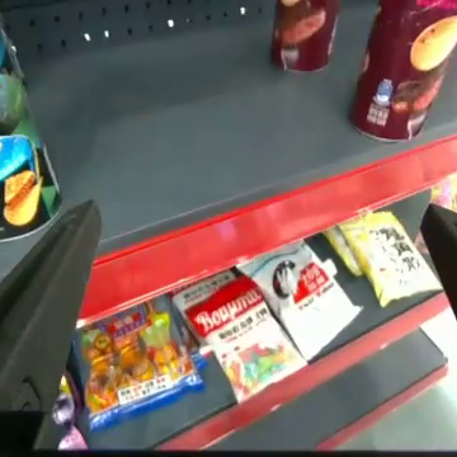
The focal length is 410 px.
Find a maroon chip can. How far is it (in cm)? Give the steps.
Location: (305, 23)
Endpoints: (273, 31), (333, 37)
Span in the image = sqrt((333 - 273)^2 + (37 - 31)^2) = 60 px
Real span: about 6.2 cm
Depth = focal length * real span / span in the image = 410 * 6.2 / 60 = 42.4 cm
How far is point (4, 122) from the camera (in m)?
0.213
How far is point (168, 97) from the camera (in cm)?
39.2
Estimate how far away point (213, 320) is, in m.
0.651
